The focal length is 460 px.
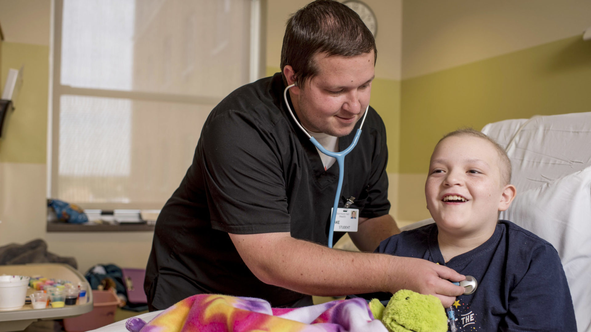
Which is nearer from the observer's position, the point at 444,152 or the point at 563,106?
the point at 444,152

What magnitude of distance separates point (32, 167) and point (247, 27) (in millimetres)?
2055

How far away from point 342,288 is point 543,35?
2.66 metres

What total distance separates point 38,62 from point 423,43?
10.1 ft

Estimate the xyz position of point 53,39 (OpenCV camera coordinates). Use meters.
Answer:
(-1.83, -0.96, 3.46)

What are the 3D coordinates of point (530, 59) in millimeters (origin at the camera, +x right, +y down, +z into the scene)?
(1539, -697, 2992)

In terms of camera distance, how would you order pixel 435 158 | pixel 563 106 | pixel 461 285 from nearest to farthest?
pixel 461 285 → pixel 435 158 → pixel 563 106

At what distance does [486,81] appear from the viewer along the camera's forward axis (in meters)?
3.33

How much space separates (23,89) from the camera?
3.24m

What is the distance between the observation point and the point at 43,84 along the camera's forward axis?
3.28m

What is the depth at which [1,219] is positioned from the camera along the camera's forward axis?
326 cm

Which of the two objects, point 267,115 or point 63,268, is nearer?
point 267,115

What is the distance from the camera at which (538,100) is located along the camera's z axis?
2924 mm

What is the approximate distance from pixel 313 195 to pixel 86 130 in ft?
9.09

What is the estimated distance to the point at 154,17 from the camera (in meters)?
3.70

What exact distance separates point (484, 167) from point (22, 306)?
146 centimetres

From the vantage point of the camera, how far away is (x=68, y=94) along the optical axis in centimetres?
350

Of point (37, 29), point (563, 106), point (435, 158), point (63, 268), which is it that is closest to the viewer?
point (435, 158)

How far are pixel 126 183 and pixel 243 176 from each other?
2.85 m

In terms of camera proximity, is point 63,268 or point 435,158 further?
point 63,268

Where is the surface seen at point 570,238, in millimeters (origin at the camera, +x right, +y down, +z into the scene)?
(599, 157, 998)

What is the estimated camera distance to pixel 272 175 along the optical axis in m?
1.14

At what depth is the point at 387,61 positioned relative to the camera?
425cm
